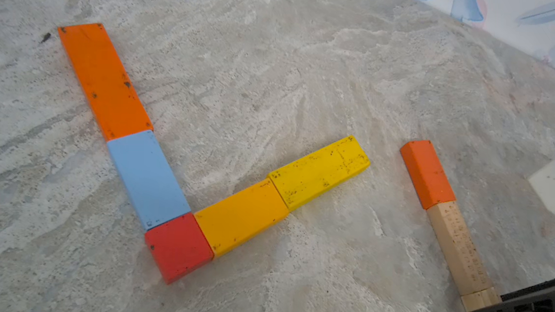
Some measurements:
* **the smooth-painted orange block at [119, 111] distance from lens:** 21.4 cm
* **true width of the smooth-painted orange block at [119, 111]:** 2.9 cm
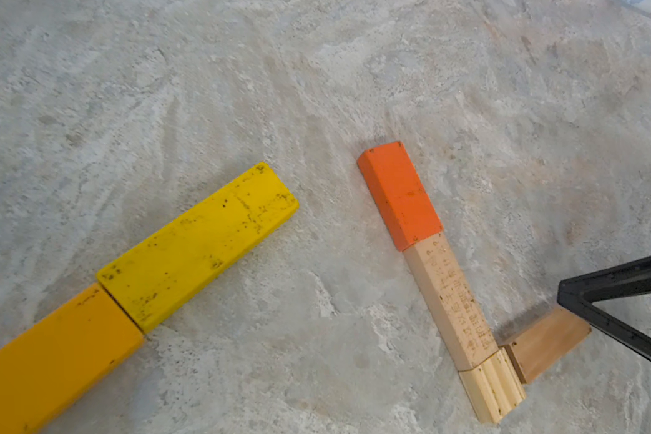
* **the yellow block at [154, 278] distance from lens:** 17.8 cm
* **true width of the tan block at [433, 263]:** 2.8 cm
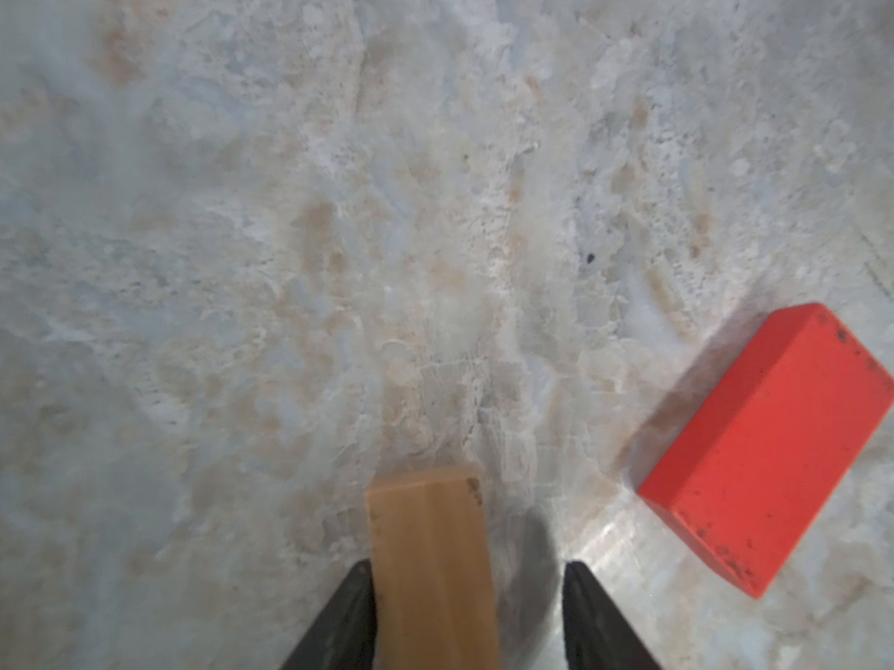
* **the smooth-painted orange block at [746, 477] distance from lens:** 9.6 cm
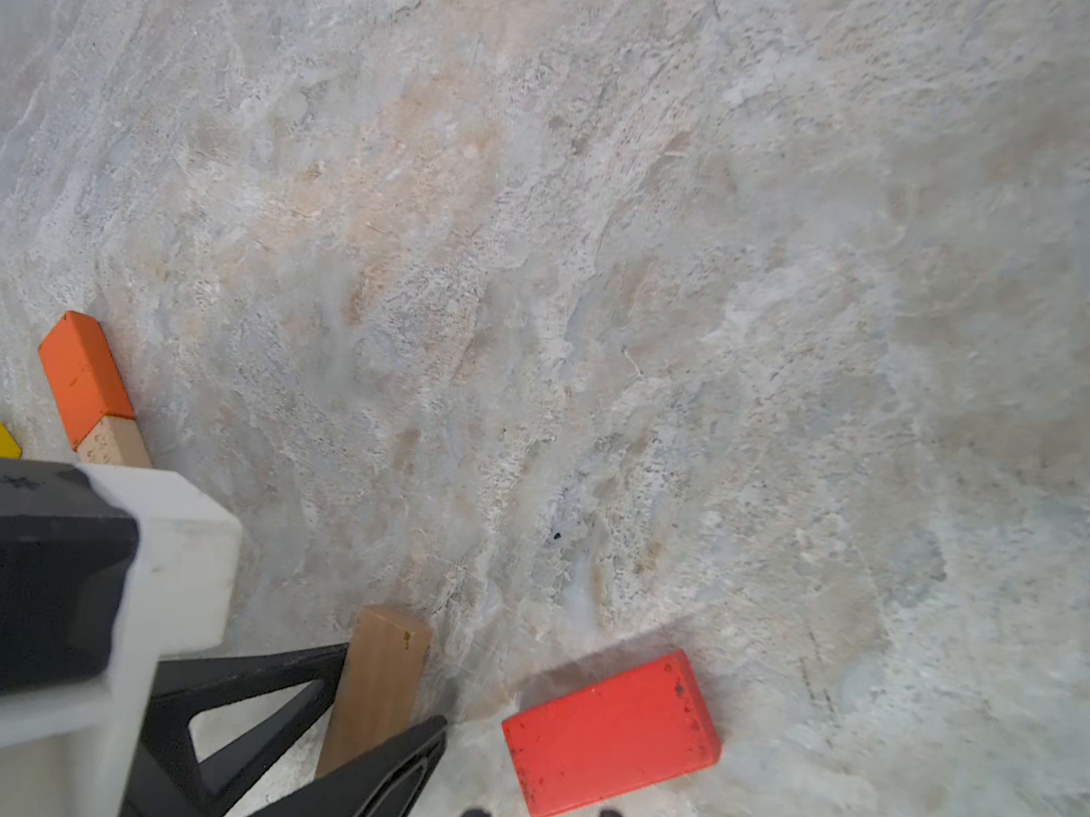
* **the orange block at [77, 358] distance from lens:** 29.0 cm
